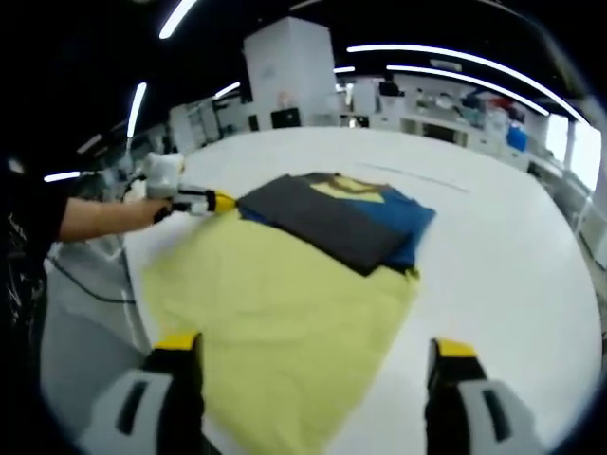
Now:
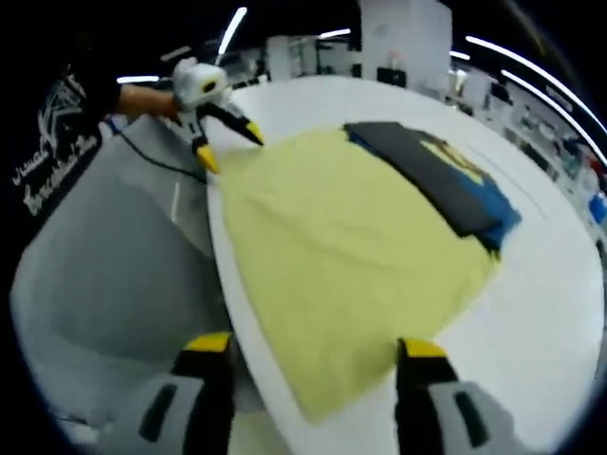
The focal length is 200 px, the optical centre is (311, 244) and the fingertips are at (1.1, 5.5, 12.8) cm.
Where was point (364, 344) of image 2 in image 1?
[303, 414]
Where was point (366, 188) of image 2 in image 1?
[262, 268]
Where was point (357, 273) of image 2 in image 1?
[273, 357]
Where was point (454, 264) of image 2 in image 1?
[365, 308]
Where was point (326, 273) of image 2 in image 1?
[248, 366]
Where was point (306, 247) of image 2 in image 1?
[226, 348]
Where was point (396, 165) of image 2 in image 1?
[287, 228]
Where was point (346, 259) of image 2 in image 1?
[261, 347]
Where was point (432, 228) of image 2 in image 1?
[335, 280]
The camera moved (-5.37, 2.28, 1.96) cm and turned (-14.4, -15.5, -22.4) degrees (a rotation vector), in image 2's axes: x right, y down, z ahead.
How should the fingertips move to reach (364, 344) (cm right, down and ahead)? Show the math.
Match in image 1: (303, 414)
Lens distortion: too large to triangulate
Depth by eye ≈ 12.4 cm
Right of the camera ≈ 3.7 cm
Down from the camera ≈ 7.0 cm
Offset = (right, down, depth) - fingertips = (3.7, 7.0, 12.4) - (1.1, 5.5, 12.8) = (2.6, 1.5, -0.4) cm
If I closed now, would that point be between the fingertips? maybe
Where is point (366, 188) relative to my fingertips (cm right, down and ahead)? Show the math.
Match in image 1: (262, 268)
Lens distortion: too large to triangulate
Depth by eye ≈ 22.0 cm
Right of the camera ≈ 6.4 cm
Down from the camera ≈ -6.6 cm
Offset = (right, down, depth) - fingertips = (6.4, -6.6, 22.0) - (1.1, 5.5, 12.8) = (5.3, -12.1, 9.2) cm
If I closed now, would that point be between the fingertips? no
